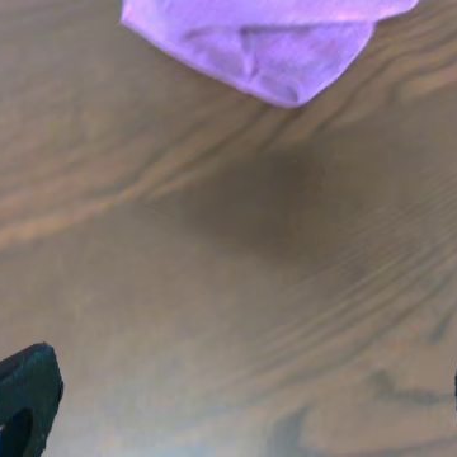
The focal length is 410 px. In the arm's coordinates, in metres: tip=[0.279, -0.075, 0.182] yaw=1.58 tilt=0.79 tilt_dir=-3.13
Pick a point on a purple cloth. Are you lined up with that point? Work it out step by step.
Purple cloth: pixel (277, 46)
Going straight down, the gripper lands at: (253, 380)
Error right in the picture ≈ 0.018 m
Error up in the picture ≈ 0.257 m
Picture right, in the arm's axes = (cos(yaw), sin(yaw)) = (cos(1.58), sin(1.58)) = (-0.009, 1.000)
Picture up, in the arm's axes = (-sin(yaw), cos(yaw)) = (-1.000, -0.009)
Move = error right × picture right + error up × picture up = 0.018 × (-0.009, 1.000) + 0.257 × (-1.000, -0.009) = (-0.257, 0.016) m
Goal = tip + move = (0.279, -0.075) + (-0.257, 0.016) = (0.022, -0.059) m
Distance to move = √((-0.257)² + 0.016²) = 0.257 m
Lined up (within 0.02 m)? 0.257 ≥ 0.02, so no
